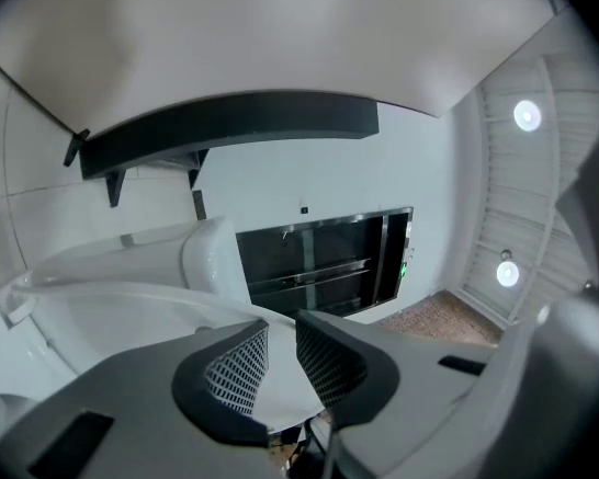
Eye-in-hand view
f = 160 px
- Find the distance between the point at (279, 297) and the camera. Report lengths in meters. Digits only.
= 2.684
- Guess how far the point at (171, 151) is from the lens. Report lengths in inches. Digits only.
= 18.8
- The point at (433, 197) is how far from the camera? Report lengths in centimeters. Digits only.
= 269.4
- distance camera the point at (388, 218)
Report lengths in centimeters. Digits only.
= 264.0
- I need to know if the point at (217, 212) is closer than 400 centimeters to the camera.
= Yes
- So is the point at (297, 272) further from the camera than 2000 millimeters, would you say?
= Yes
